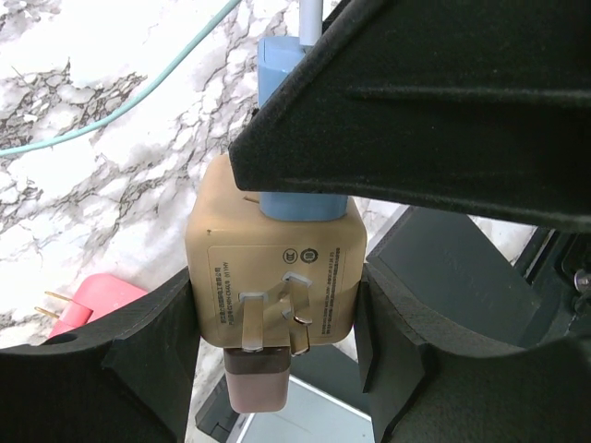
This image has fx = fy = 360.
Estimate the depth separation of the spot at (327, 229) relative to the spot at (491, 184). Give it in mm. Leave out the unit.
32
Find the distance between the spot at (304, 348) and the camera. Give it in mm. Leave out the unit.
121
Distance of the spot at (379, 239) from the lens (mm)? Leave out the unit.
340
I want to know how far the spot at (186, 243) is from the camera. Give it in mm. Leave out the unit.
109
